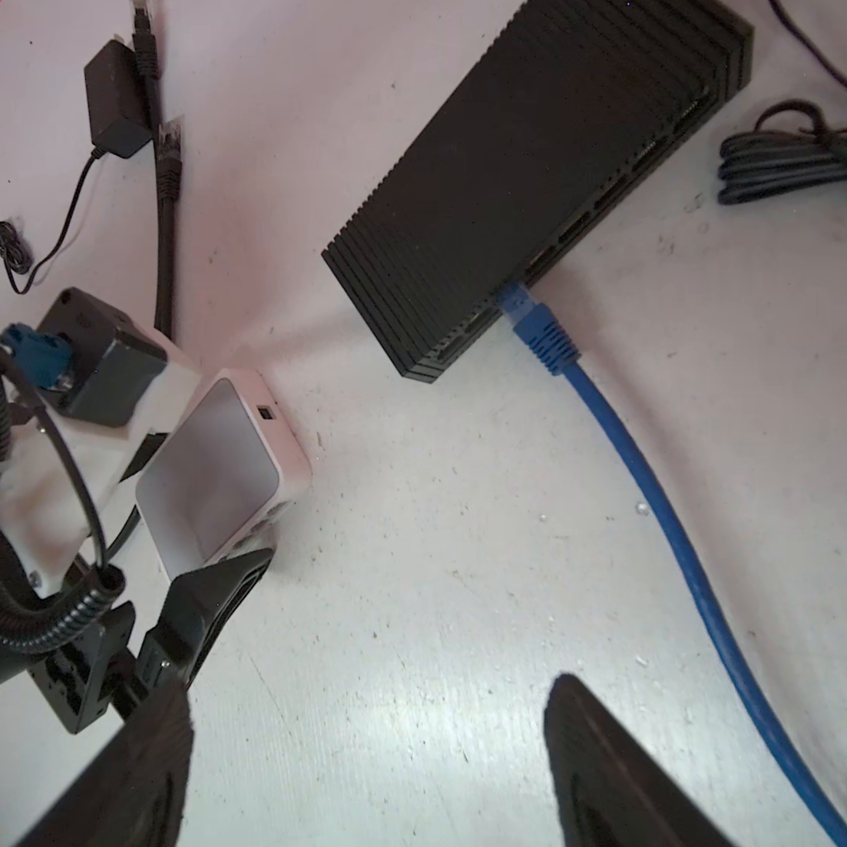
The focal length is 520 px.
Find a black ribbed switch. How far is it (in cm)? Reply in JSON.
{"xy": [530, 150], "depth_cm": 17.4}
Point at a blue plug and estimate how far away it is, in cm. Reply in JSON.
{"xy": [534, 326], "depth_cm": 18.2}
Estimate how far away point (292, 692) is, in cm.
26.3
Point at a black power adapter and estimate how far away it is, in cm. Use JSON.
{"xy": [115, 103], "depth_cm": 30.9}
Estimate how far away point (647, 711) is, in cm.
17.7
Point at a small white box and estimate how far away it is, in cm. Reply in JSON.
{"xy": [218, 462], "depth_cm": 26.8}
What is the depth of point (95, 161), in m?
0.367
